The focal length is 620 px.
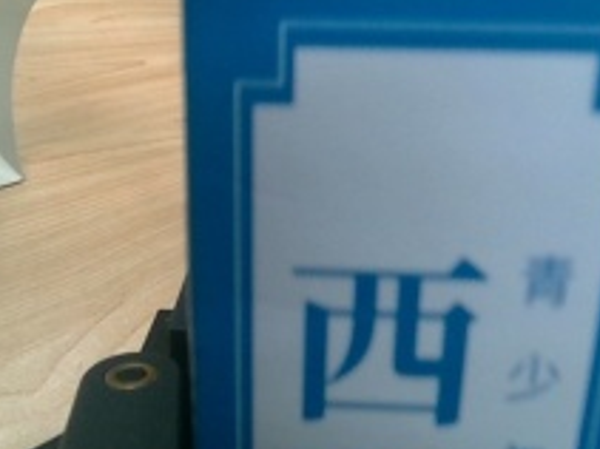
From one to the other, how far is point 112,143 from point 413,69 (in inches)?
12.67

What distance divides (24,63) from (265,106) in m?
0.353

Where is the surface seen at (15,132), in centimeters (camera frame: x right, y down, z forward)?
(-14.5, -4.7, 31.2)

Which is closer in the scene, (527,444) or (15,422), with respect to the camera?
(527,444)

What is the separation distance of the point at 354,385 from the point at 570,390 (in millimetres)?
19

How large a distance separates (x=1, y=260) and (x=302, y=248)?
239 millimetres

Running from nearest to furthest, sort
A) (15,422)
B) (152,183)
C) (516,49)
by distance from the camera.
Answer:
(516,49) < (15,422) < (152,183)

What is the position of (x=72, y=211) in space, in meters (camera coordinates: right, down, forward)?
(-0.110, -0.006, 0.295)

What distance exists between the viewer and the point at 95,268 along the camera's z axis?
0.278m

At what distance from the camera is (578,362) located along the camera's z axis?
0.054 metres

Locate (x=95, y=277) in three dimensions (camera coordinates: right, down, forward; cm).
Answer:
(-9.2, 2.4, 27.4)

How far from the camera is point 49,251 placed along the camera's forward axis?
271 millimetres

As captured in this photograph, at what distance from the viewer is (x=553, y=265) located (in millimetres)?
51

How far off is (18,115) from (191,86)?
1.017ft

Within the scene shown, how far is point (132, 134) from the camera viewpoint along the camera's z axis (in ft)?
1.185

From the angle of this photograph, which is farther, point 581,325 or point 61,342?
point 61,342

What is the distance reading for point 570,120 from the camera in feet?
0.158

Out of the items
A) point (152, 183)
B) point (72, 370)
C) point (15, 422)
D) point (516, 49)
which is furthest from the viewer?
point (152, 183)

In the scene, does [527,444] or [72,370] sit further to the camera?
[72,370]

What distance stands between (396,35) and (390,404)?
3.2 centimetres

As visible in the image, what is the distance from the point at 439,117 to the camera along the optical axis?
0.048 meters

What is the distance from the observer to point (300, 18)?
0.047 meters

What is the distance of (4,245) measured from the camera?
26.0cm
